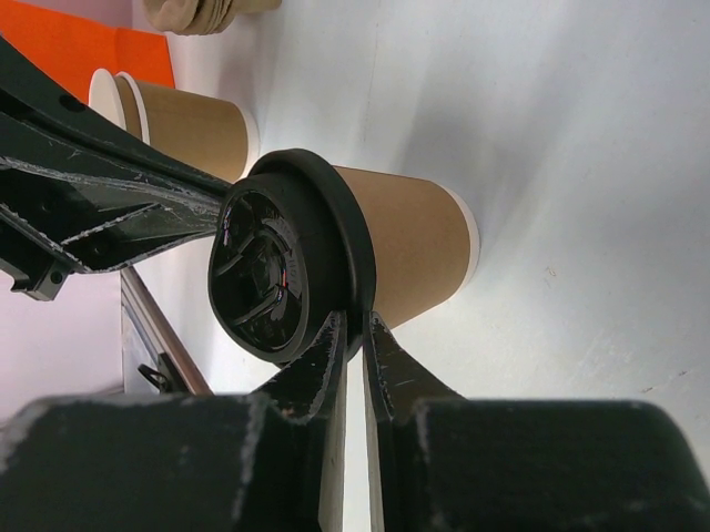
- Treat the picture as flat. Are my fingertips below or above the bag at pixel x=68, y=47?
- In the picture, the fingertips are below the bag at pixel x=68, y=47.
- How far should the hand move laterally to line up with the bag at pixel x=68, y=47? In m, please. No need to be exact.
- Close to 0.27 m left.
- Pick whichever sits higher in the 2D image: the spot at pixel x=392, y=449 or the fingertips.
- The fingertips are higher in the 2D image.
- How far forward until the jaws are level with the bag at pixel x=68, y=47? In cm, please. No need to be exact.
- 33 cm.
